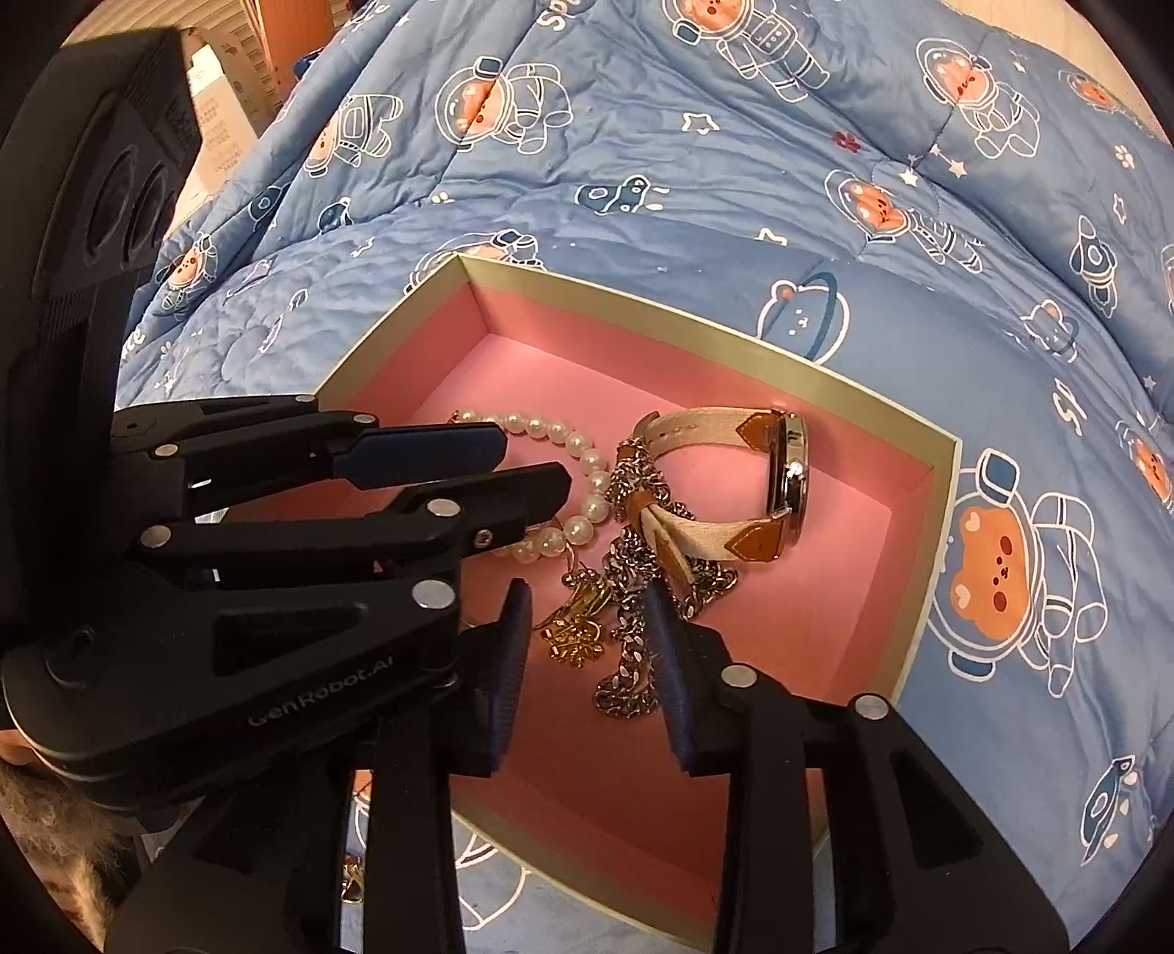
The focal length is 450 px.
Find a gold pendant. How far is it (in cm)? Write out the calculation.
Location: (577, 641)
Opposite edges: (557, 661), (602, 579)
Apparent size = √((602 − 557)² + (661 − 579)²) = 94 px
Physical size ≈ 3.0 cm
Depth = focal length × physical size ÷ apparent size = 450 × 3.0 ÷ 94 = 14.4 cm
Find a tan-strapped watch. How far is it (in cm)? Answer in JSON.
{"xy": [650, 518], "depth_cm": 12.1}
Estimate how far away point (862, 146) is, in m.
0.21
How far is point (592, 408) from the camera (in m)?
0.17
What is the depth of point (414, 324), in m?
0.17
